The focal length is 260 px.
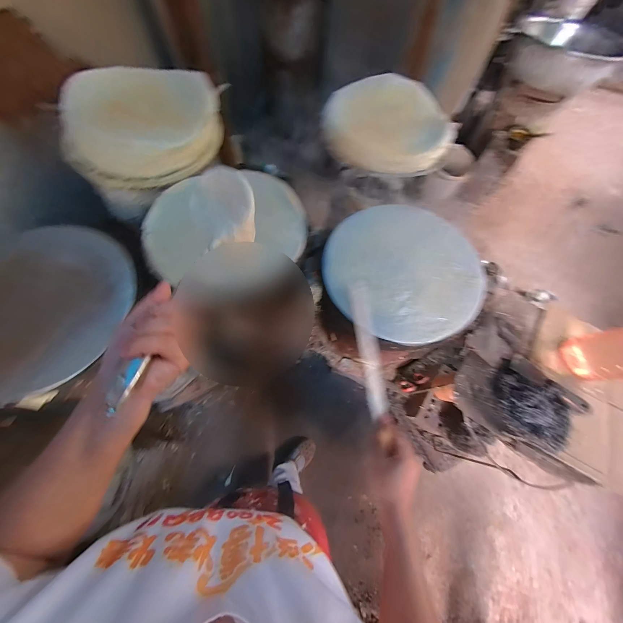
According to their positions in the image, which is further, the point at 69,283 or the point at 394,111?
the point at 394,111

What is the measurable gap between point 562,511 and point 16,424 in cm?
202.9

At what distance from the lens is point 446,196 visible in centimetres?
169.1

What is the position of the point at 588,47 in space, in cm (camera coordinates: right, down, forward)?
(164.5, -157.0, 155.5)

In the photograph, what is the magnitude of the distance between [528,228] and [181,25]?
2322 millimetres

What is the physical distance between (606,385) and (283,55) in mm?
2047

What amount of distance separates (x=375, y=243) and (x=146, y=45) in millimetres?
1500

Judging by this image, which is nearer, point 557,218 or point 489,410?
point 489,410

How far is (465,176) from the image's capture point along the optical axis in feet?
5.50

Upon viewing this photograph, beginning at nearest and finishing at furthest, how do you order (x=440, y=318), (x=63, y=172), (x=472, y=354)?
1. (x=440, y=318)
2. (x=472, y=354)
3. (x=63, y=172)

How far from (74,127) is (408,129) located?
915 millimetres

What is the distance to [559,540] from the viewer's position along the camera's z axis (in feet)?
3.71

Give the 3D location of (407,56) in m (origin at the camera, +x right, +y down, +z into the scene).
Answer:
(0.460, -1.228, 1.260)

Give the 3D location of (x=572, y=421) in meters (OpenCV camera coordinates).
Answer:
(0.626, 0.265, 0.628)

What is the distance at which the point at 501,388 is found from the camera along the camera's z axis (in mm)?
622

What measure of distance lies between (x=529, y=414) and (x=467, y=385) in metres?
0.13

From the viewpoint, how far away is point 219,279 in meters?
0.39

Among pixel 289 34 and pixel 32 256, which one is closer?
pixel 32 256

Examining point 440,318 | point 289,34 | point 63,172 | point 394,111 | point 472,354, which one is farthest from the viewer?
point 289,34

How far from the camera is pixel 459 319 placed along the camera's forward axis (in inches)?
22.98

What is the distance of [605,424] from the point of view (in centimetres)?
61.2

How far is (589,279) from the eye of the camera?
1797 mm

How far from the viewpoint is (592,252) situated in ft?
5.74
